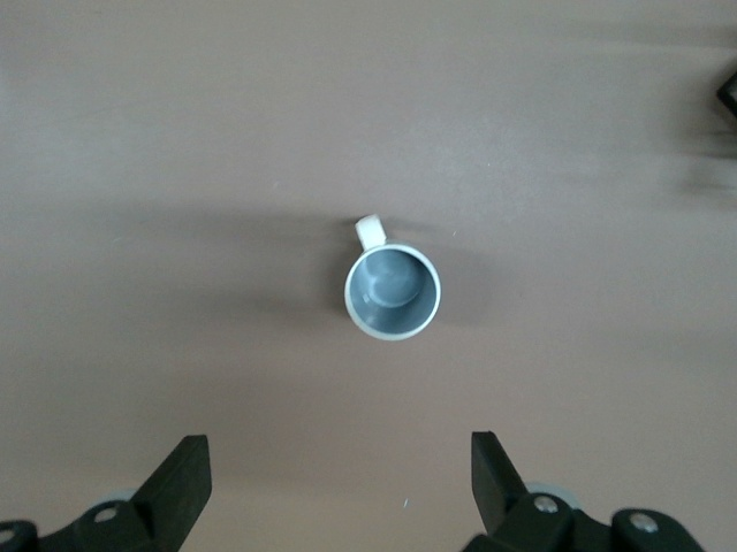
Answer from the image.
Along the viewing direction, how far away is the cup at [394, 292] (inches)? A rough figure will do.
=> 18 in
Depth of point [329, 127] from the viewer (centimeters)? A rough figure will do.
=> 45 cm
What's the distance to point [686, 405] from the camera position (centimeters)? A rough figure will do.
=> 49 cm
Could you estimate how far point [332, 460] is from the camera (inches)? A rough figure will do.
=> 20 in
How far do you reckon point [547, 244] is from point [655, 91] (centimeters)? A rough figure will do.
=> 18 cm
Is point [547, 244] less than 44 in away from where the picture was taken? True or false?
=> true
